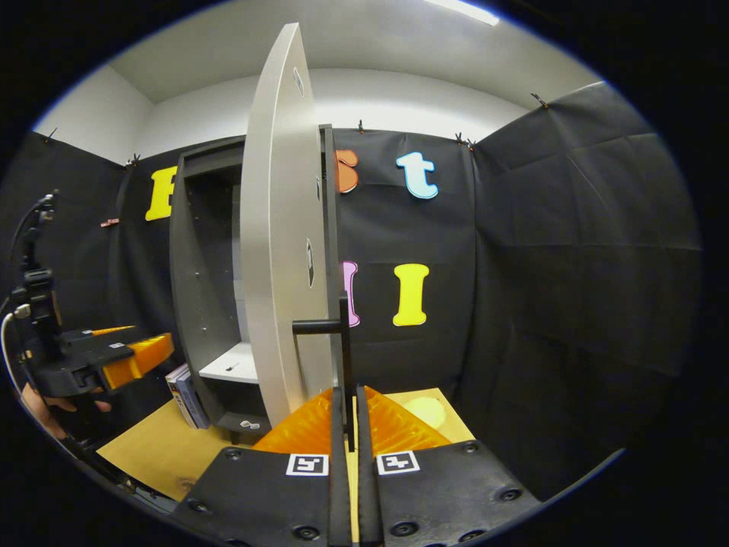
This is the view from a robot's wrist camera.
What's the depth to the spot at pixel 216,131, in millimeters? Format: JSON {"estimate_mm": 812}
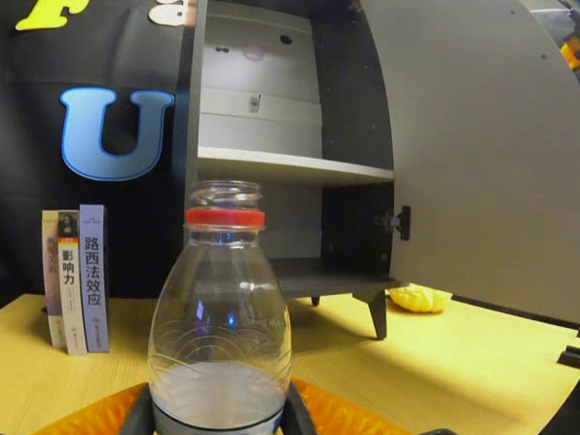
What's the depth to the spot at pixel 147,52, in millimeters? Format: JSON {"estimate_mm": 744}
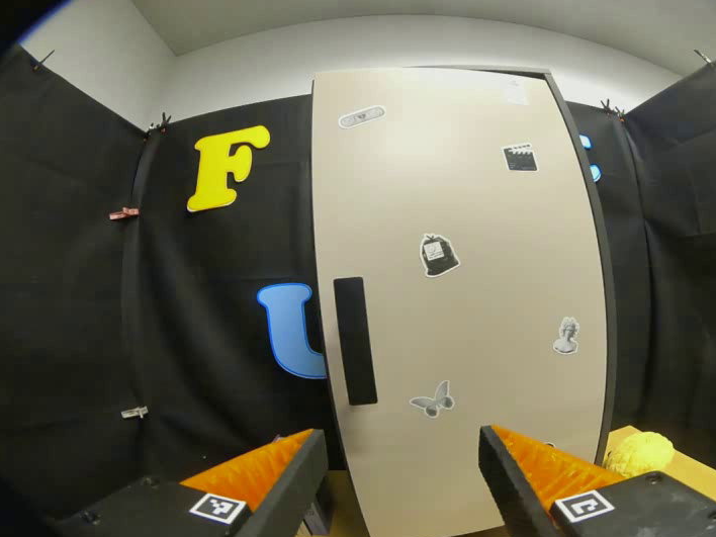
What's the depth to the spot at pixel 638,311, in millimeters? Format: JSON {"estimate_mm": 653}
